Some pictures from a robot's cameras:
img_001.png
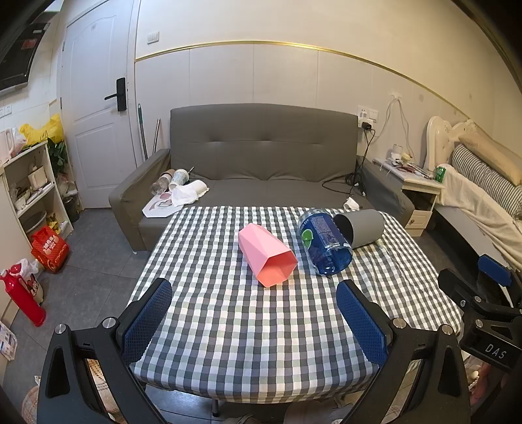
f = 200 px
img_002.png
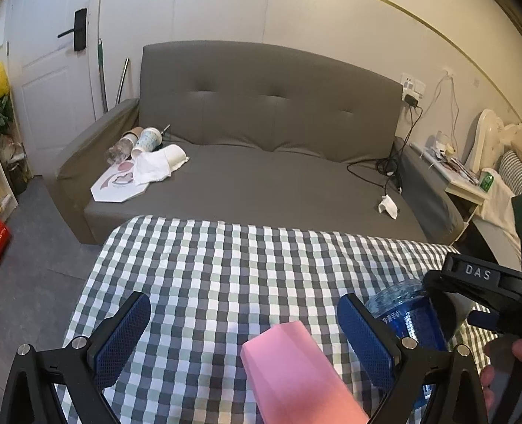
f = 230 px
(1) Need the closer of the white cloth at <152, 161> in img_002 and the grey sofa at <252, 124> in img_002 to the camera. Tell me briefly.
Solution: That would be the white cloth.
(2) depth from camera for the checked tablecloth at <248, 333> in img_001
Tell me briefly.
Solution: About 22.7 centimetres from the camera.
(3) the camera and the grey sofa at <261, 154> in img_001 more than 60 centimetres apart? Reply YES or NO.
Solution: YES
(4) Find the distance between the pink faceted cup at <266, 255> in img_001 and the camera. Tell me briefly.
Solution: Approximately 26.6 centimetres.
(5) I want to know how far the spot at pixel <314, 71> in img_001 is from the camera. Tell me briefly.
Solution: Its depth is about 93.7 centimetres.
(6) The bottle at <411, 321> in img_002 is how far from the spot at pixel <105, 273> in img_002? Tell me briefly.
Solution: About 28.6 centimetres, straight-line.
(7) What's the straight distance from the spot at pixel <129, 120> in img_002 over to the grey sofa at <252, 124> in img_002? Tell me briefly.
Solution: Roughly 52.2 centimetres.
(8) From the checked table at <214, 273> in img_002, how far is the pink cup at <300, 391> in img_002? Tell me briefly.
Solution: My estimate is 14.5 centimetres.
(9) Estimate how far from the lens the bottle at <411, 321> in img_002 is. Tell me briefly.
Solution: About 13.4 centimetres.
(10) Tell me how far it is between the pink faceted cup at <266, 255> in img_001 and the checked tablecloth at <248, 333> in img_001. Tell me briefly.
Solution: They're about 10.7 centimetres apart.
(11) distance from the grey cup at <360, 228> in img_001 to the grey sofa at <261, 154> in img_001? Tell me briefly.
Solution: About 89.3 centimetres, straight-line.
